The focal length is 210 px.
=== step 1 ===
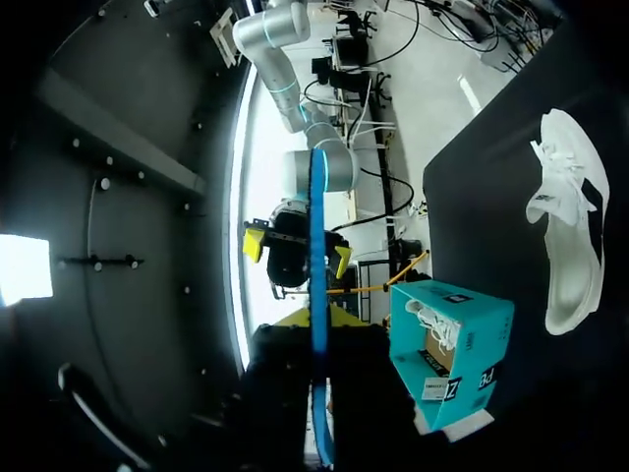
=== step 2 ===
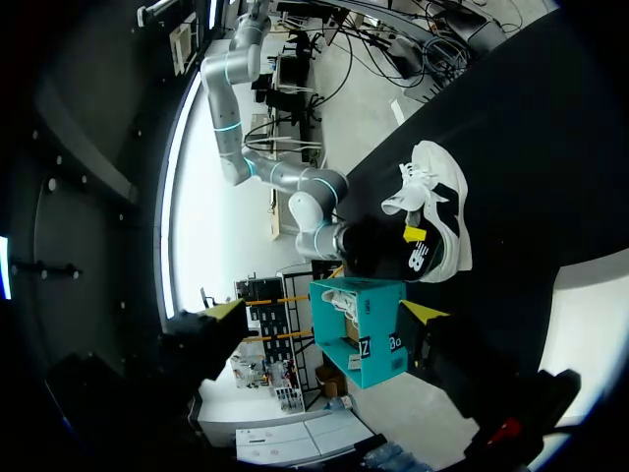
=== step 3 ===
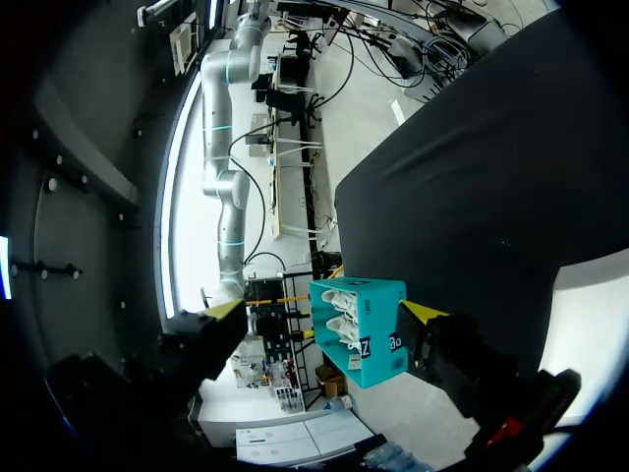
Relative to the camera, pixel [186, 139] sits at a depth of 3.00 metres.
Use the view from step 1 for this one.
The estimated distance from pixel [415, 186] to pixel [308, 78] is 3.17 metres.
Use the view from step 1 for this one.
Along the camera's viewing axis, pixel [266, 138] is 3.35 metres out.
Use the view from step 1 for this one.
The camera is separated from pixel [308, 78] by 3.42 metres.
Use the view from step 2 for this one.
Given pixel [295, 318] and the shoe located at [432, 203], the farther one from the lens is pixel [295, 318].
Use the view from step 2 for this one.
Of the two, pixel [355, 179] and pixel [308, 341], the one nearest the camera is pixel [355, 179].
